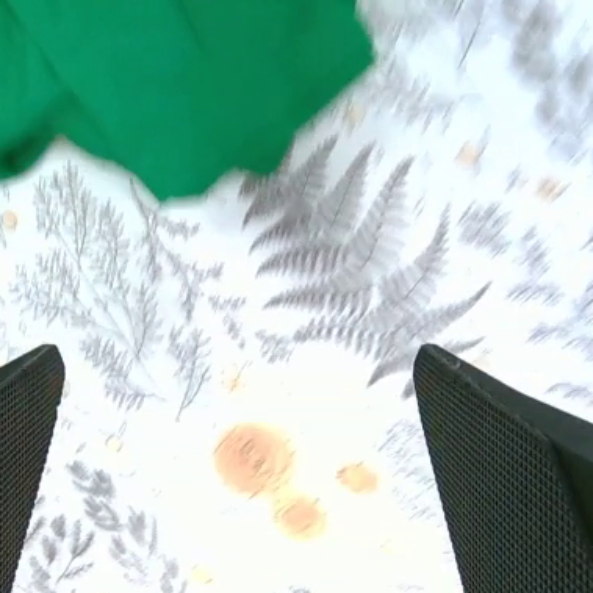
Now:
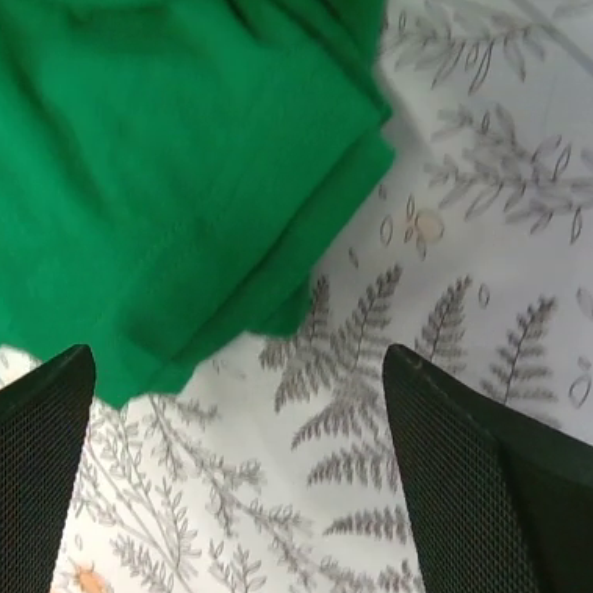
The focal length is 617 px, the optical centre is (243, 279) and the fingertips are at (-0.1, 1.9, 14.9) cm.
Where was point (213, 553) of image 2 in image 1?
[173, 335]
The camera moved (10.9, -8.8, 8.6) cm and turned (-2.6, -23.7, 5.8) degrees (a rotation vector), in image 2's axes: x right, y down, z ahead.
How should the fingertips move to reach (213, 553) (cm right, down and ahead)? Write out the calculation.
Same point in image 1: (173, 335)
Lens distortion: small
With the camera's turn undone = (173, 335) rotated by (2.6, 23.7, -5.8) degrees = (439, 302)
Disparity in y = 302 - 553 = -251 px
Pixels from centre = 302 - 279 = 23 px
Depth = (focal length * move down - pixels from centre * move ahead) / disparity = (617 * (-8.8) - 23 * 8.6) / (-251) = (-5429.6 - 197.8) / (-251) = -5627.4 / (-251) = 22.4 cm
Right of the camera = (x - centre x) * depth / focal length = (213 - 243) * 22.4 / 617 = -1.1 cm
Down from the camera = (y - centre y) * depth / focal length = (553 - 279) * 22.4 / 617 = 9.9 cm
Offset = (right, down, depth) - fingertips = (-1.1, 9.9, 22.4) - (-0.1, 1.9, 14.9) = (-1.0, 8.0, 7.5) cm
Between the fingers? no
